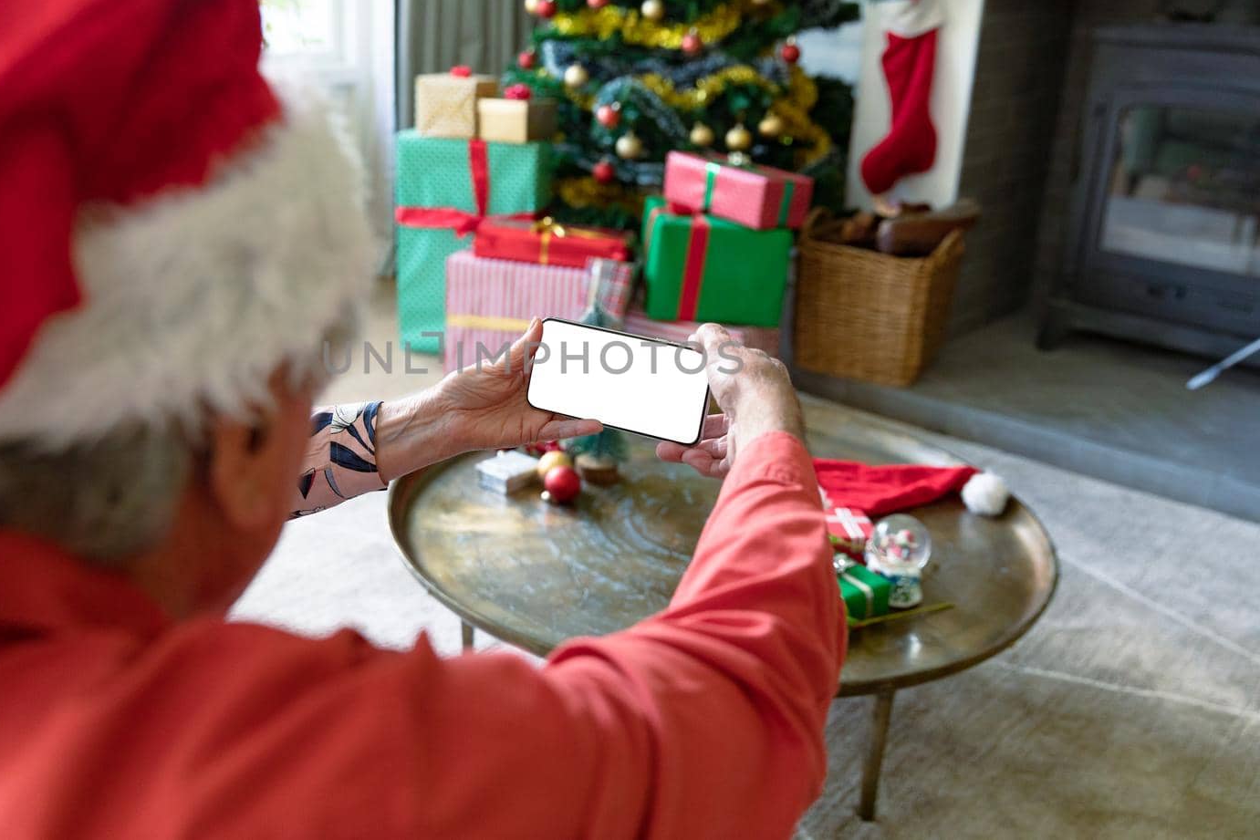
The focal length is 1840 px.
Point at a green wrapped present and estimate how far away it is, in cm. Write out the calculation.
Pixel: (453, 212)
Endpoints: (400, 333), (494, 143)
Span in pixels = sqrt((494 - 400)**2 + (333 - 143)**2) = 212 px
Physical span ~ 36.2 cm
Distance = focal length * physical span / span in pixels = 1840 * 36.2 / 212 = 314.2 cm
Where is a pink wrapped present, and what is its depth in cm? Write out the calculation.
Pixel: (519, 300)
Endpoints: (444, 318), (631, 274)
Span in pixels = sqrt((631 - 444)**2 + (318 - 274)**2) = 192 px
Physical span ~ 31.5 cm
Distance = focal length * physical span / span in pixels = 1840 * 31.5 / 192 = 301.9 cm
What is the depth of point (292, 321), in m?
1.42
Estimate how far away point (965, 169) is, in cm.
311.5
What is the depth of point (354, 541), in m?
2.57
